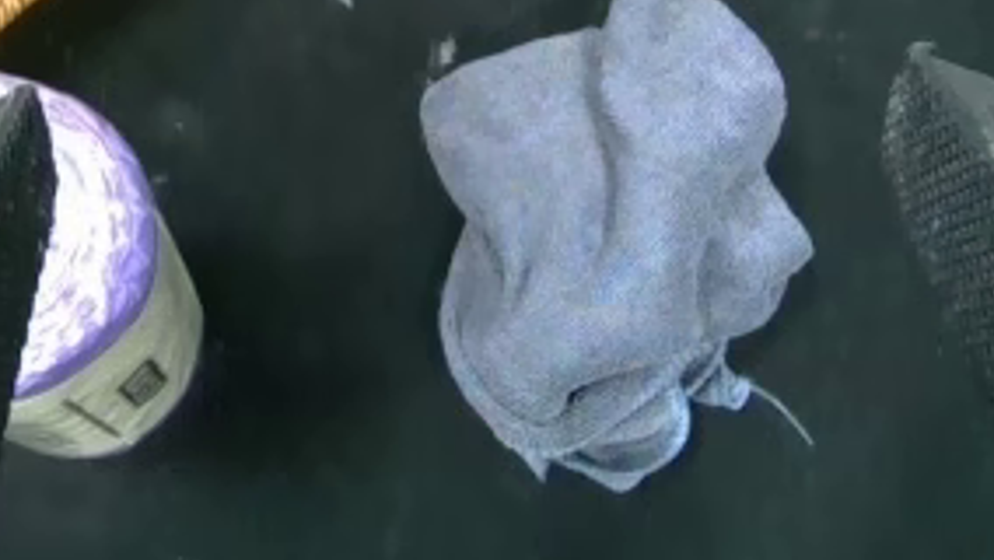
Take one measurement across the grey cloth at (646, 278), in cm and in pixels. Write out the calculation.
True size ≈ 11.2 cm
Edge pixels: (519, 48), (716, 403)
Apparent size = √((716 - 519)² + (403 - 48)²) = 406 px
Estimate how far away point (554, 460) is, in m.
0.303
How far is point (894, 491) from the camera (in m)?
0.309
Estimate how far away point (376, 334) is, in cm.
31.3
